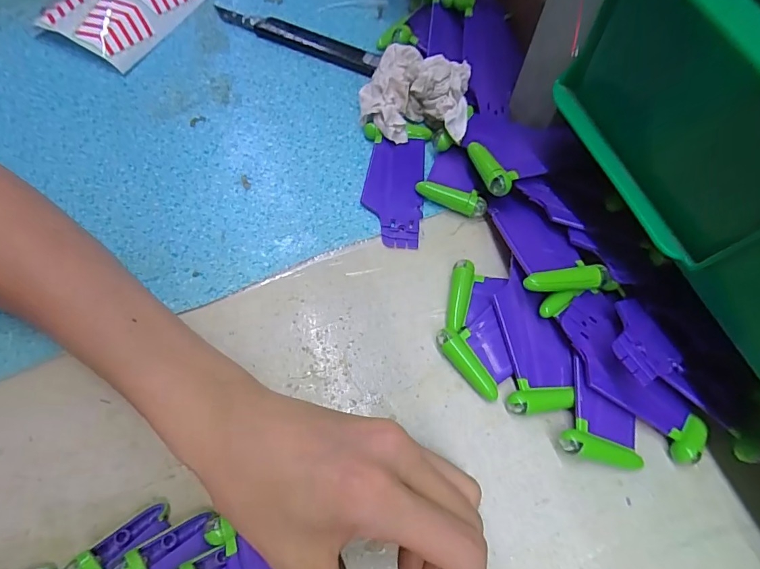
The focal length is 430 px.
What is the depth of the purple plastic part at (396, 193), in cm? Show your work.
Edge pixels: (393, 143), (387, 247)
Real span ≈ 6.6 cm
Span in the image = √((393 − 387)² + (247 − 143)²) = 104 px
Depth = focal length × real span ÷ span in the image = 430 × 6.6 ÷ 104 = 27.3 cm
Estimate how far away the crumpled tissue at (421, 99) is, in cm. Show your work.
Edge pixels: (358, 93), (465, 93)
Real span ≈ 7.0 cm
Span in the image = 465 − 358 = 107 px
Depth = focal length × real span ÷ span in the image = 430 × 7.0 ÷ 107 = 28.1 cm
